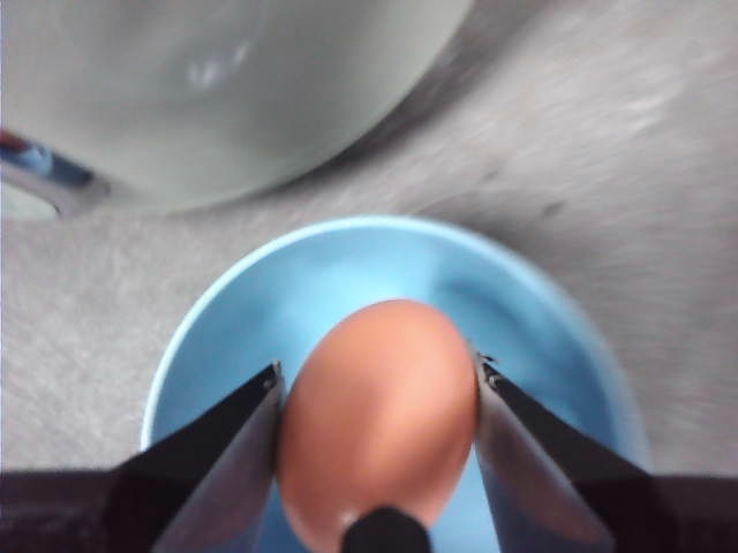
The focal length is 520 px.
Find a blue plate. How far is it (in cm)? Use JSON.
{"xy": [283, 296], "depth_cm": 15.6}
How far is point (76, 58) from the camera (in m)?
0.093
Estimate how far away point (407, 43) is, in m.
0.144
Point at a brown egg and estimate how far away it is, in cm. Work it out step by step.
Pixel: (381, 417)
Opposite edges: (281, 426), (474, 426)
Apparent span = 474 - 281 = 193 px
Physical span: about 4.1 cm
Depth = focal length * physical span / apparent span = 520 * 4.1 / 193 = 11.0 cm
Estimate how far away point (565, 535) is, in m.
0.085
